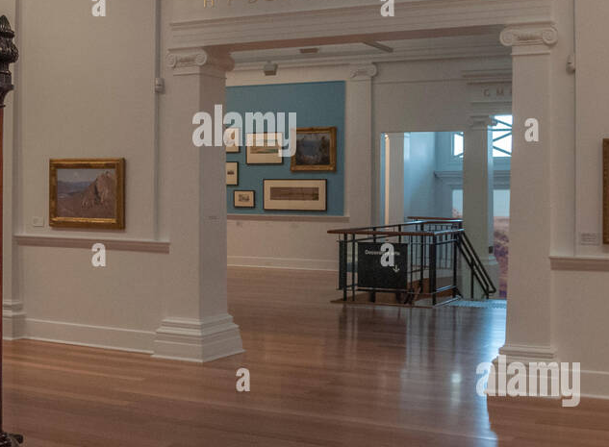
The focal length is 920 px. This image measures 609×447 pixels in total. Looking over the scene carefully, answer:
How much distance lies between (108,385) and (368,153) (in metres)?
10.9

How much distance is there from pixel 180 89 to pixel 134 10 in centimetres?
111

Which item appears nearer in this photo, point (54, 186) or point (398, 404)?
point (398, 404)

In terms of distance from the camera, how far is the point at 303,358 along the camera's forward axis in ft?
31.5

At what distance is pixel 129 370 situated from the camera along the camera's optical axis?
29.4 ft

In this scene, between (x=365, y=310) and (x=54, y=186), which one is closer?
(x=54, y=186)

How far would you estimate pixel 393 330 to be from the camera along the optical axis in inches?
450

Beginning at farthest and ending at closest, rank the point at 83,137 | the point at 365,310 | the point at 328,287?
the point at 328,287, the point at 365,310, the point at 83,137

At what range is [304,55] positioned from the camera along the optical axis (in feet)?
60.9

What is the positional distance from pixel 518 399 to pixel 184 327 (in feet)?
11.4

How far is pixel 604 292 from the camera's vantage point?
8050 millimetres

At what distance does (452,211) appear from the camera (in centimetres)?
2532

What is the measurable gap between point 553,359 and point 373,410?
5.92 feet

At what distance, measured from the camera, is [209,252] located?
9686mm

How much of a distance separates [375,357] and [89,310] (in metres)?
3.25

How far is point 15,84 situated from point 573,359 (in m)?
7.04

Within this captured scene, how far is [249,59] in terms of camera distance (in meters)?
19.2

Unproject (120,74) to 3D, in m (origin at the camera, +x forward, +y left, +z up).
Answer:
(10.05, 2.04, 1.66)

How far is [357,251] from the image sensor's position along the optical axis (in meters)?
14.6

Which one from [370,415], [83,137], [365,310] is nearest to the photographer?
[370,415]

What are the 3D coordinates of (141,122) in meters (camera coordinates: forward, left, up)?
(9.93, 1.78, 1.10)

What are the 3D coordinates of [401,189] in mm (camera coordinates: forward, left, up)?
(21352, -2218, 785)

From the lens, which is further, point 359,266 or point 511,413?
point 359,266
